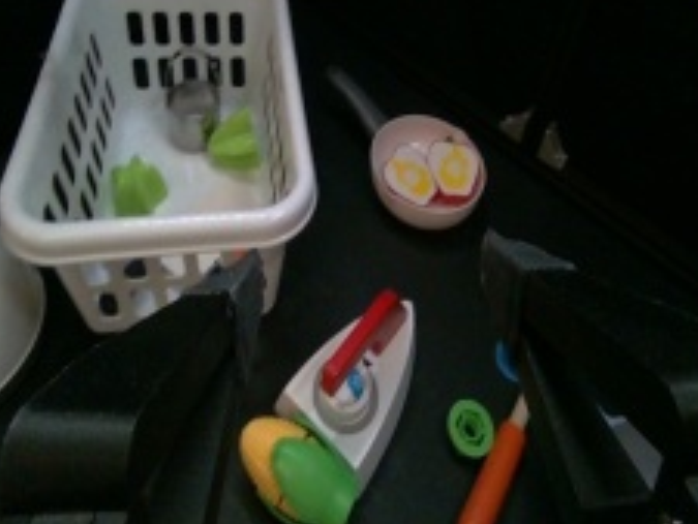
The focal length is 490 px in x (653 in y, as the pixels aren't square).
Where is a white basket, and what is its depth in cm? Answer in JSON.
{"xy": [144, 122], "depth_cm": 53.3}
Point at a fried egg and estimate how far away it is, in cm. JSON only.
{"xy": [426, 165], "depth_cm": 50.9}
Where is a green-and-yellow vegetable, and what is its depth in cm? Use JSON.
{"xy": [311, 472], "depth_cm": 28.9}
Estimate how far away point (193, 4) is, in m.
0.51
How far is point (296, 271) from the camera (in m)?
0.44
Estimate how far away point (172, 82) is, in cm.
52.9
